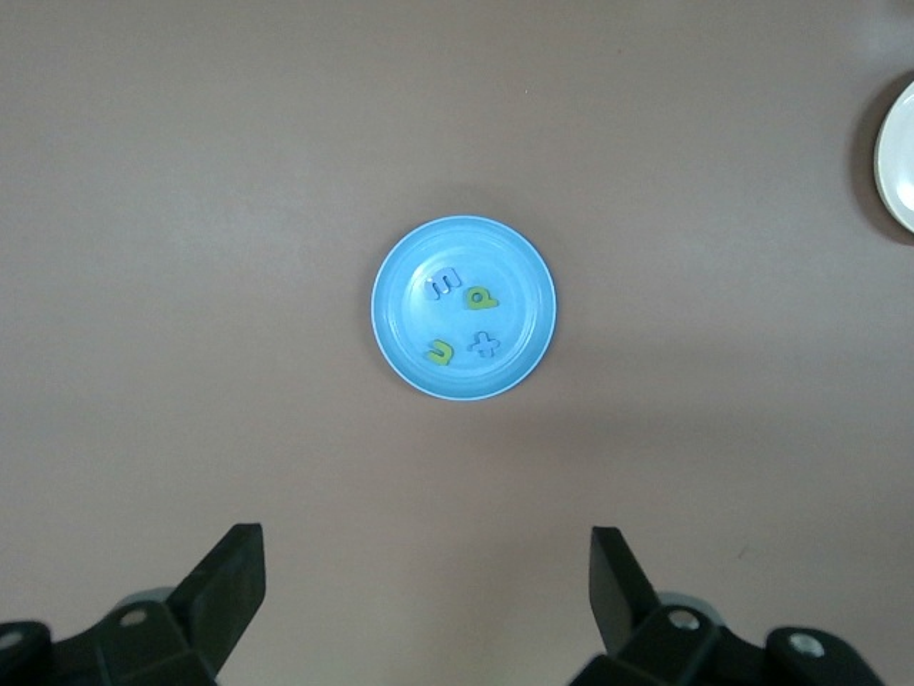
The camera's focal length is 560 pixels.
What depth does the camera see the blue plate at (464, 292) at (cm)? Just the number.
61.6
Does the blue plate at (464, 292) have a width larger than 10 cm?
Yes
